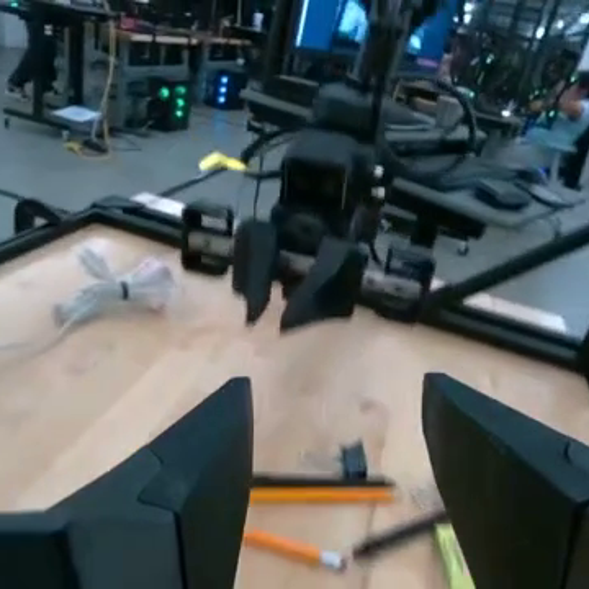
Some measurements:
### What distance is the orange pencil at (300, 550) from the robot's fingertips?
About 0.299 m

